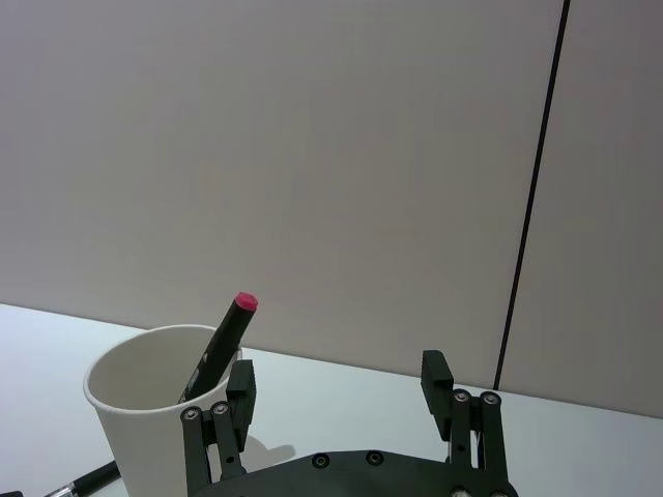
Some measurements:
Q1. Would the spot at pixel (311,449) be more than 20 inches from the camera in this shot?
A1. nope

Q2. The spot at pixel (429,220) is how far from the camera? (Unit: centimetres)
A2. The distance between the lens and the spot at pixel (429,220) is 35.5 centimetres.

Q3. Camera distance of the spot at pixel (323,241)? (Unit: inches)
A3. From the lens, the spot at pixel (323,241) is about 15.4 inches away.

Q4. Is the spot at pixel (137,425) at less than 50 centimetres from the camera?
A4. yep

